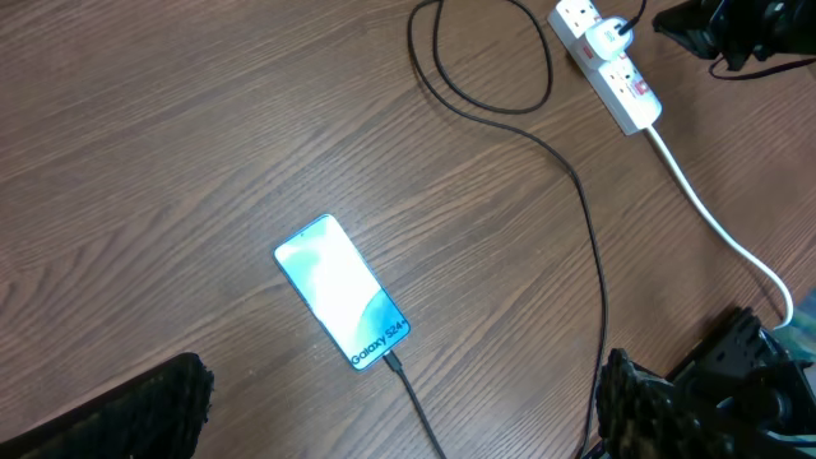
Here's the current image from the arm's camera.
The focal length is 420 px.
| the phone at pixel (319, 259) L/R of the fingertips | left |
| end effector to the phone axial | 313 mm |
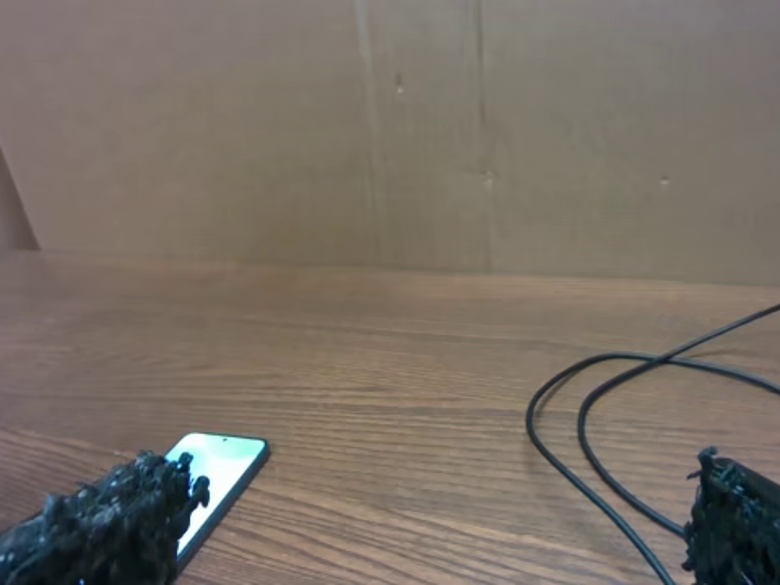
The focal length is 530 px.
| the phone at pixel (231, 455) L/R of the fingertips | left |
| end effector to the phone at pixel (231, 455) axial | 221 mm |
